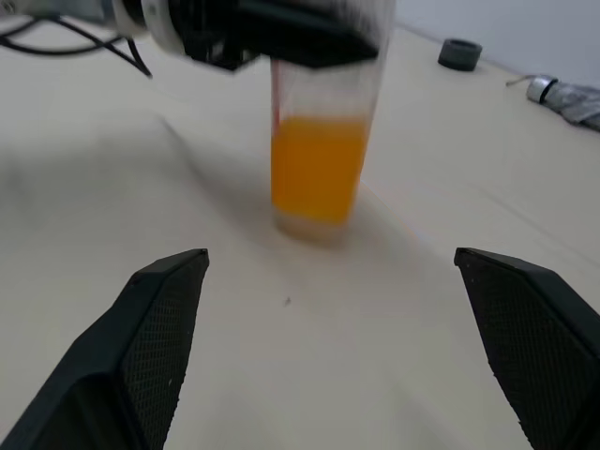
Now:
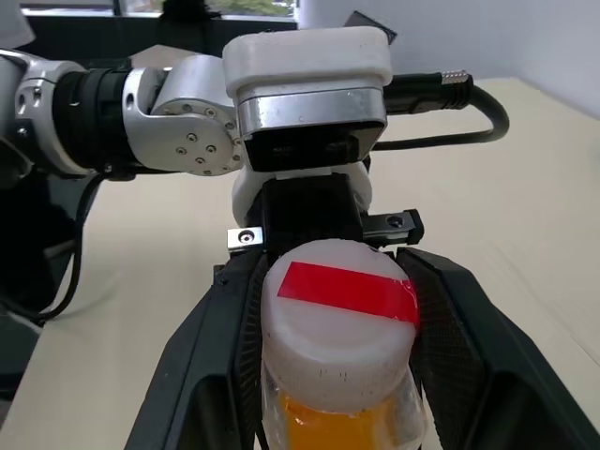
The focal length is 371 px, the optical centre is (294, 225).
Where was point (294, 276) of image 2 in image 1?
moved
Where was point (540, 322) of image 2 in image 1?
[408, 166]
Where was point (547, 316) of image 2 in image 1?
[412, 162]
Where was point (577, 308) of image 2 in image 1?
[431, 155]
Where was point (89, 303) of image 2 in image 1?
out of view
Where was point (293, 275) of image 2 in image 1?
moved
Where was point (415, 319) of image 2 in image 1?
on the gripper
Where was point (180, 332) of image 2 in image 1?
on the gripper
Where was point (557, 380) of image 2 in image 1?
on the gripper
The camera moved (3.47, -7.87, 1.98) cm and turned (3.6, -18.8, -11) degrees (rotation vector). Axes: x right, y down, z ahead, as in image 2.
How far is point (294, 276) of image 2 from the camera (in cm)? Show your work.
Match in image 1: it moved, so can't triangulate
Estimated depth: about 8.8 cm
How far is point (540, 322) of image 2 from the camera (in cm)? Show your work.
Match in image 1: (408, 166)
Lens distortion: small
Without the rotation = (408, 166) rotated by (-3.6, 18.8, 11) degrees = (570, 221)
Disparity in y = 221 - 322 = -101 px
Pixels from centre = 221 - 225 = -4 px
Depth = (focal length * move down - pixels from centre * move ahead) / disparity = (371 * (-7.87) - (-4) * 1.98) / (-101) = (-2919.77 - (-7.92)) / (-101) = -2911.85 / (-101) = 28.8 cm
